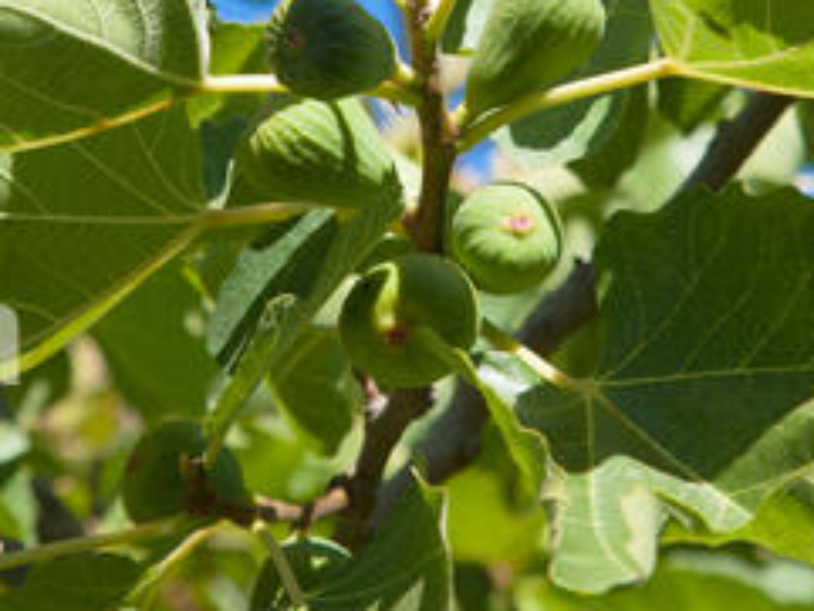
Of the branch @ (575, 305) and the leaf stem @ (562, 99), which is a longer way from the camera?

Farther: the branch

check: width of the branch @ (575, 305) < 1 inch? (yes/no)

Yes.

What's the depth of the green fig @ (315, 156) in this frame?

Close to 68.4 centimeters.

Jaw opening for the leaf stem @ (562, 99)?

Roughly 0.5 centimeters.

